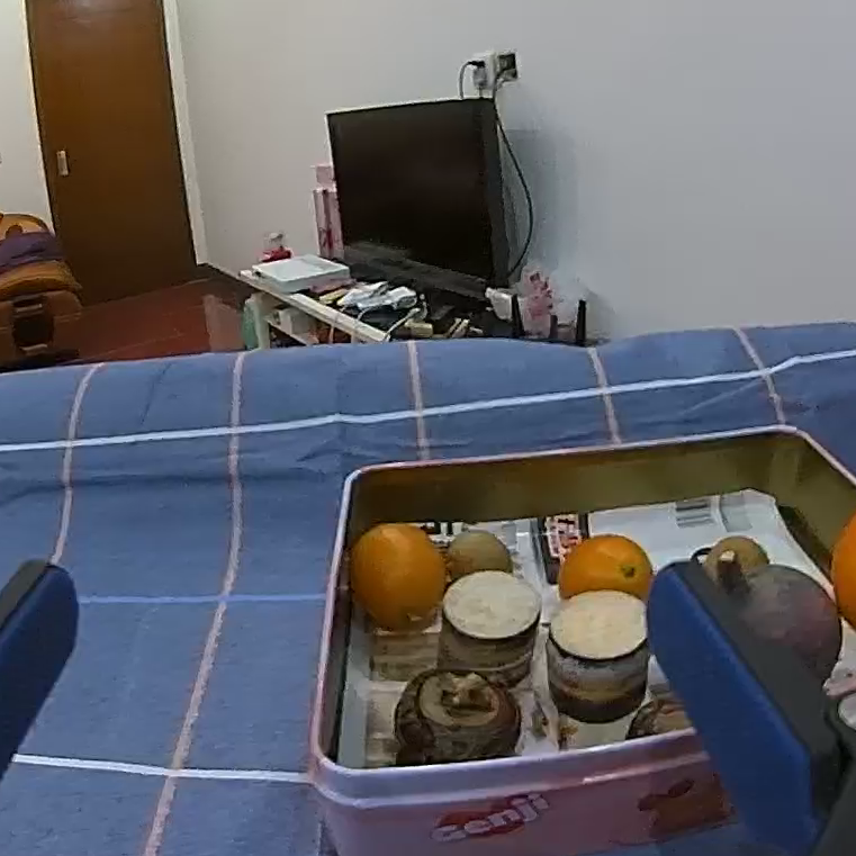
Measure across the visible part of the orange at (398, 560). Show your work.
Physical span ≈ 3.9 cm
Endpoints: (398, 523), (398, 629)
Apparent span = 629 − 523 = 106 px
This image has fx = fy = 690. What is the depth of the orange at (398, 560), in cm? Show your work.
Distance from the camera = focal length × physical span ÷ apparent span = 690 × 3.9 ÷ 106 = 25.4 cm
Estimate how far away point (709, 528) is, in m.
0.268
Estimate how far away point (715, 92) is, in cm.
105.1
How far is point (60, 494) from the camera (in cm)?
32.3
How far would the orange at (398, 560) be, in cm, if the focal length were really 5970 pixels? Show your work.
Distance from the camera = focal length × physical span ÷ apparent span = 5970 × 3.9 ÷ 106 = 219.7 cm
